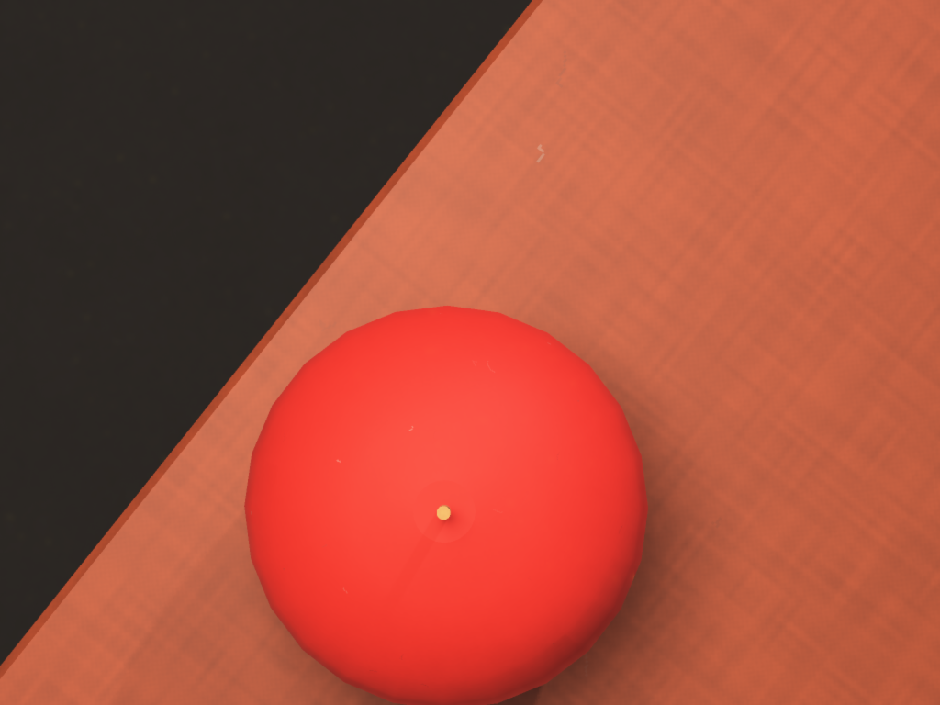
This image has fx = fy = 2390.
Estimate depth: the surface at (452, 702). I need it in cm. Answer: 47.0 cm
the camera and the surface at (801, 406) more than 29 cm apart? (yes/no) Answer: yes
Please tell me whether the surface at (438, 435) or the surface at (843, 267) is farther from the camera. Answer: the surface at (843, 267)
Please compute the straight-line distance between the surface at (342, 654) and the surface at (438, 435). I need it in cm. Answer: 4.8 cm
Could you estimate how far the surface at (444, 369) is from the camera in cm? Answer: 45.6 cm
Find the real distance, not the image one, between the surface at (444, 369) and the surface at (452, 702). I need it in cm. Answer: 6.7 cm
